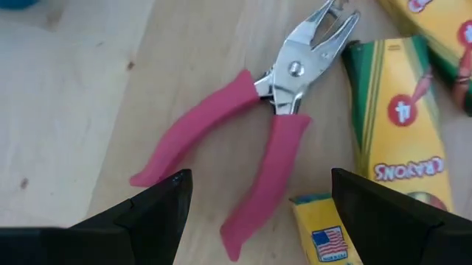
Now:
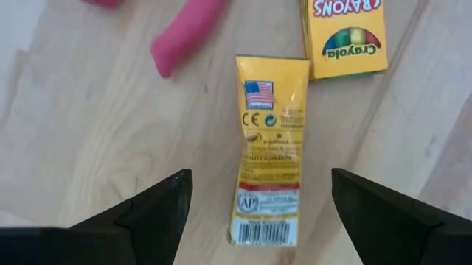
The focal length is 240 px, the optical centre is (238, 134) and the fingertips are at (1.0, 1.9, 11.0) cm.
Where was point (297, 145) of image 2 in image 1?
out of view
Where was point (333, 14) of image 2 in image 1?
[395, 178]
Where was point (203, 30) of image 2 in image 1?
[275, 199]
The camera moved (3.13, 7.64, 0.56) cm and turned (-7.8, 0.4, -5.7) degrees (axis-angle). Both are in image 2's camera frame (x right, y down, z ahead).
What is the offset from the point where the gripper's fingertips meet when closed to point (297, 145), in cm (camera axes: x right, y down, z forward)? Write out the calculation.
Same point in image 1: out of view, so can't triangulate
Estimated depth ≈ 12.3 cm
Right of the camera = (x − centre x) × depth ÷ focal length = (297 − 238) × 12.3 ÷ 240 = 3.0 cm
Down from the camera = (y − centre y) × depth ÷ focal length = (145 − 134) × 12.3 ÷ 240 = 0.6 cm
From the fingertips = (right, down, depth) − fingertips = (3.0, 0.6, 12.3) − (1.0, 1.9, 11.0) = (2.0, -1.3, 1.3) cm
Is that point where the fingertips would close? no
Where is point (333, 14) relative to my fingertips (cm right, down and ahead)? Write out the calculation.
Same point in image 1: (395, 178)
Lens distortion: small
Corrected for the turn = (395, 178) rotated by (7.8, -0.4, 5.7) degrees = (386, 160)
Parallax in y = 160 − 14 = 146 px
Pixels from centre = 160 − 134 = 26 px
Depth = (focal length × move down − pixels from centre × move ahead) ÷ parallax = (240 × 7.64 − 26 × 0.56) ÷ 146 = (1833.6 − 14.56) ÷ 146 = 1819.04 ÷ 146 = 12.5 cm
Right of the camera ≈ 5.0 cm
Down from the camera ≈ -6.4 cm
From the fingertips = (right, down, depth) − fingertips = (5.0, -6.4, 12.5) − (1.0, 1.9, 11.0) = (4.0, -8.3, 1.5) cm
Is that point where the fingertips would close? no
